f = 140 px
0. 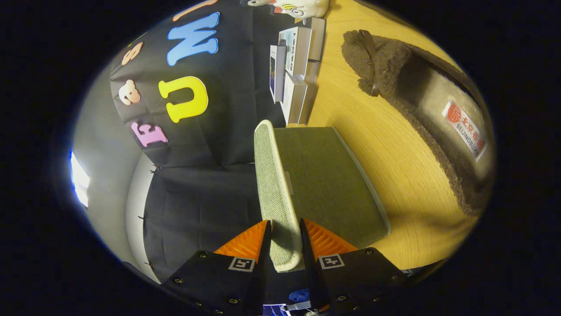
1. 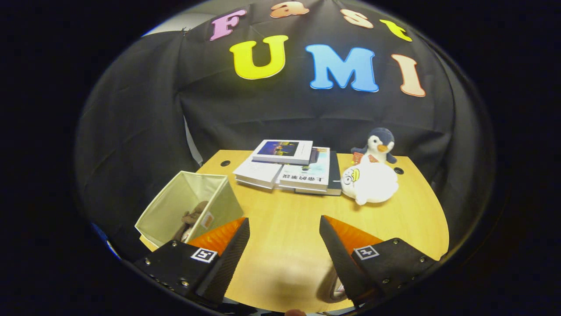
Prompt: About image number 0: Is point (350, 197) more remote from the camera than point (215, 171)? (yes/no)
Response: no

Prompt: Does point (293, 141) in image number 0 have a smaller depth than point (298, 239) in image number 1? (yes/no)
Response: yes

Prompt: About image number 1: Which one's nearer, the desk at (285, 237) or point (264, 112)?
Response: the desk at (285, 237)

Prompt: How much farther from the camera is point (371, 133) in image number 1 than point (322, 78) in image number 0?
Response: 16.2 cm

